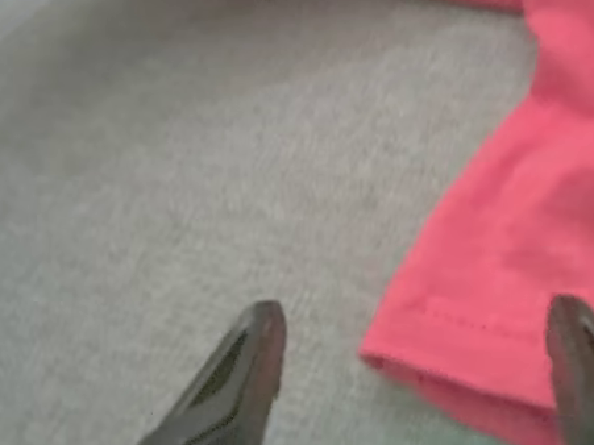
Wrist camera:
Checking: how far is the spot at (574, 406) from my camera right now?
Answer:
0.08 m
What distance is the red hem near (465, 371) from the camera at?
Answer:
0.12 m
How far apart are the spot at (192, 340) and the red hem near (465, 371) in real space, point to point?
Answer:
0.06 m
What depth would a depth sensor at the camera report for the spot at (192, 340)?
Answer:
0.15 m
Between the spot at (166, 42) and the spot at (165, 287), how far is it?
Answer:
0.09 m
